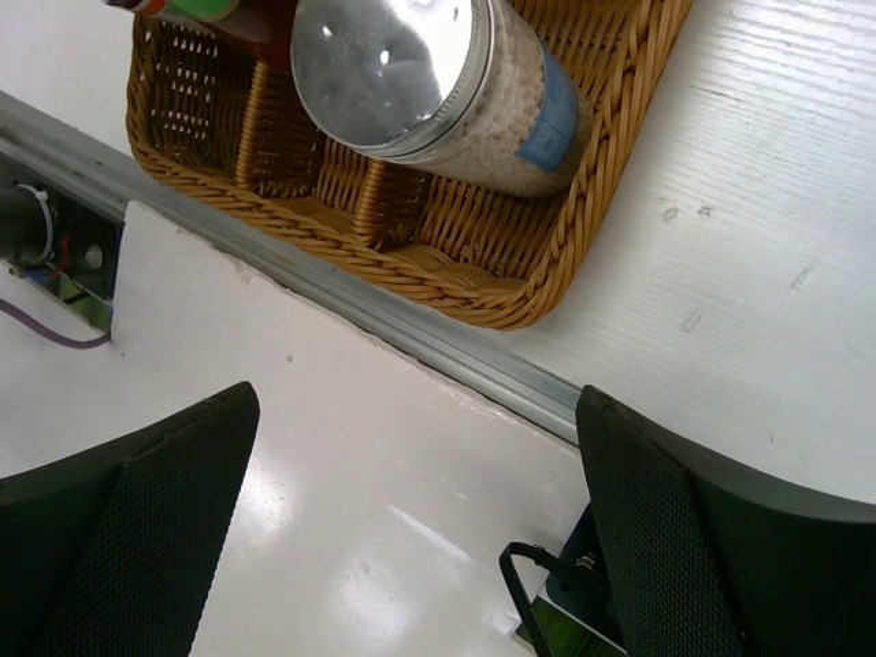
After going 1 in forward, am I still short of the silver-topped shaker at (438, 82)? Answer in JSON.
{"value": true}

